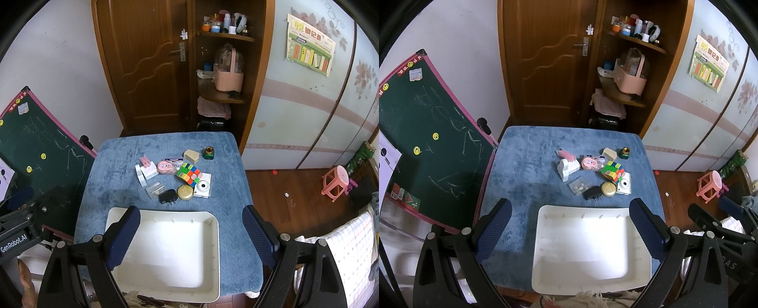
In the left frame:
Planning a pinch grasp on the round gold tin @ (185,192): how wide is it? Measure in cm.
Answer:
5.4 centimeters
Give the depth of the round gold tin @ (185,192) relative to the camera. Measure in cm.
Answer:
47.8 centimeters
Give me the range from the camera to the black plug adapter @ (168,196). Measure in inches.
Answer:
18.4 inches
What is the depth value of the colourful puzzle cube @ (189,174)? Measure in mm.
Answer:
460 millimeters
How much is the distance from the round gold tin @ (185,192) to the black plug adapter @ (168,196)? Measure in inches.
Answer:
2.3 inches
